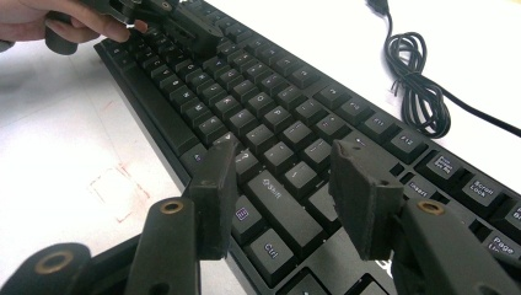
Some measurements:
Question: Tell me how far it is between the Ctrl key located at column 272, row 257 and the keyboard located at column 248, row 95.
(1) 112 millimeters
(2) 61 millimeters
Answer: 1

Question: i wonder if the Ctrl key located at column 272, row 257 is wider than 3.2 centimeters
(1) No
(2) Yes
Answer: 1

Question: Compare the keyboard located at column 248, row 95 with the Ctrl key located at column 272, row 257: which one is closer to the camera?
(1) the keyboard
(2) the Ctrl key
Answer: 2

